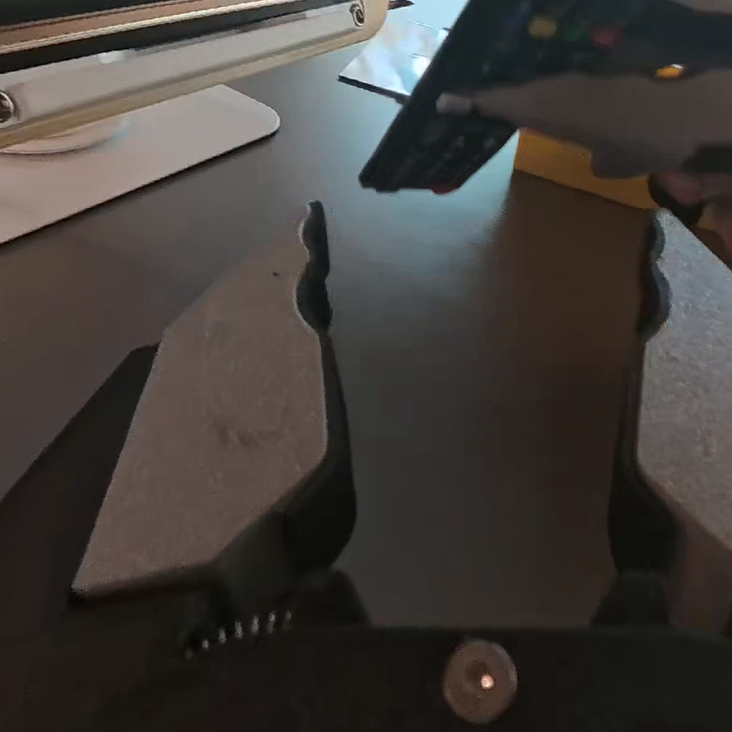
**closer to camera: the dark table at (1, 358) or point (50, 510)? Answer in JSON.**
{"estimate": "point (50, 510)"}

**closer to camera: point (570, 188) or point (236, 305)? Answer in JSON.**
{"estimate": "point (236, 305)"}

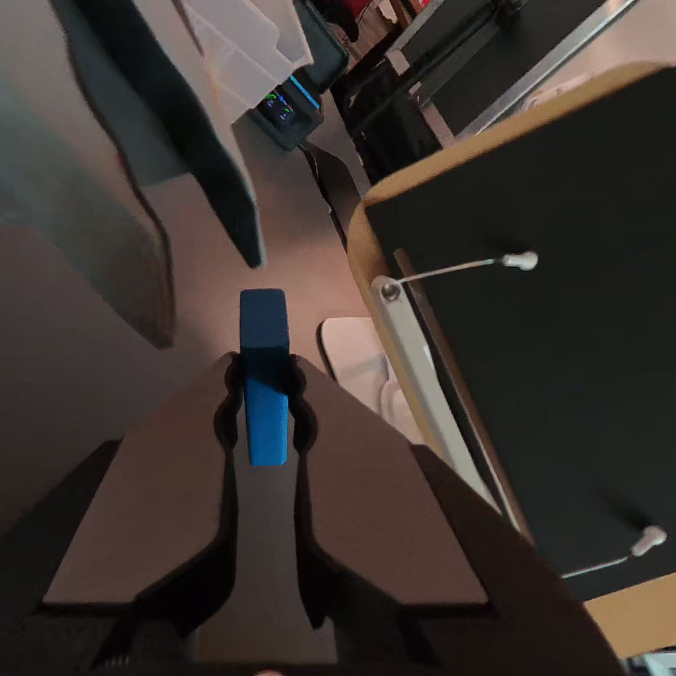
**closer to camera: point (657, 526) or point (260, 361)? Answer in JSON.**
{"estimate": "point (260, 361)"}

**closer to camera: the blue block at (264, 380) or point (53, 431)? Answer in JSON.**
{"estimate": "blue block at (264, 380)"}

